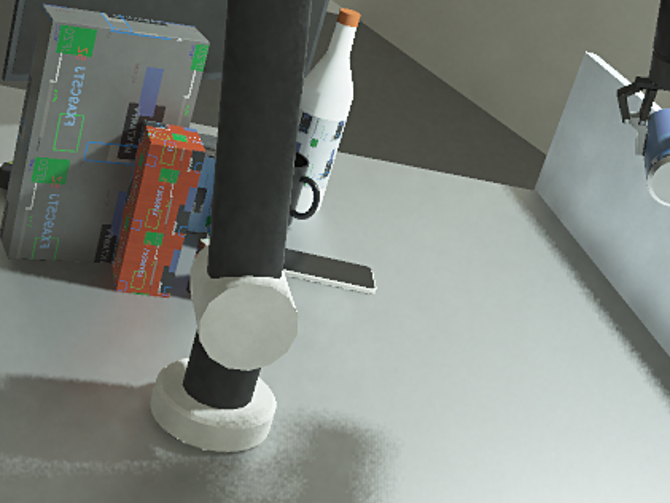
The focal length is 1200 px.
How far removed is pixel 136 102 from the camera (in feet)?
4.506

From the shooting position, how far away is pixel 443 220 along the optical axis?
1908mm

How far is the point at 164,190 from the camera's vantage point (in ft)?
4.459

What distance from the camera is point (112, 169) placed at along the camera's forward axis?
140.3 cm

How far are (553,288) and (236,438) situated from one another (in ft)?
2.466

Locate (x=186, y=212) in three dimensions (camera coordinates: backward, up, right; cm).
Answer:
(-137.9, 4.5, -17.1)

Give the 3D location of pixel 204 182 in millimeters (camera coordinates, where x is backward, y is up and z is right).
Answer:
(-1570, 91, -172)

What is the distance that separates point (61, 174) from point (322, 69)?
1.549 ft

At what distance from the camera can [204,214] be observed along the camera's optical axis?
5.225 feet

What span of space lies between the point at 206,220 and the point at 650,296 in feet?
2.159

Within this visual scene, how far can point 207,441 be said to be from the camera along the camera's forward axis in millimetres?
1163

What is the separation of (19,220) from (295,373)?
36.6cm

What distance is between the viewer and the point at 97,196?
4.634ft

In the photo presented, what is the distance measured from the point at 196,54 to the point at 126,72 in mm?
84

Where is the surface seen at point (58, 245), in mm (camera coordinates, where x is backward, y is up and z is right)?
(-1423, 7, -330)

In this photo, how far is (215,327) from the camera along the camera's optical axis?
1117mm

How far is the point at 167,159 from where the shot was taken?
4.405ft
